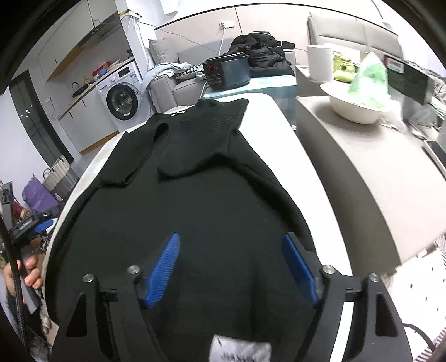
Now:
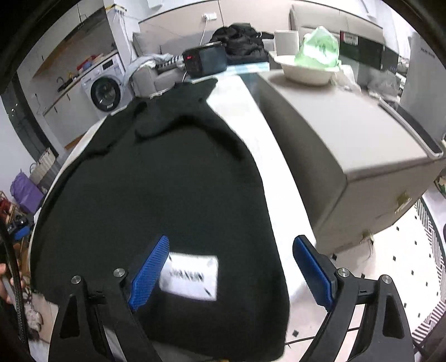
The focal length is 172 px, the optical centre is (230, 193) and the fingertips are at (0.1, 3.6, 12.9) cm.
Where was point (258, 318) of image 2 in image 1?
out of view
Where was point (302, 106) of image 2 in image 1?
[353, 153]
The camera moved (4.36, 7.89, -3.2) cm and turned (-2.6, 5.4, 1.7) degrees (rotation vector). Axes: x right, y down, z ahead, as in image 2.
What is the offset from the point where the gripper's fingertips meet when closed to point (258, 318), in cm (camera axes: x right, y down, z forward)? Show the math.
Match in image 1: out of view, so can't triangulate
Estimated depth ≈ 12.5 cm
Right of the camera ≈ 2.6 cm
Down from the camera ≈ 11.4 cm
Offset = (right, down, depth) - fingertips = (2.6, 11.4, 12.5) - (0.1, 3.6, 12.9) = (2.5, 7.8, -0.4) cm
Between the fingers? no
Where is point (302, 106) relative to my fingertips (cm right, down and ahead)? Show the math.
Match in image 1: (353, 153)
Lens distortion: too large to triangulate
Estimated depth ≈ 22.3 cm
Right of the camera ≈ 11.0 cm
Down from the camera ≈ -13.3 cm
Offset = (right, down, depth) - fingertips = (11.0, -13.3, 22.3) - (0.1, 3.6, 12.9) = (10.9, -16.9, 9.4) cm
Between the fingers? no
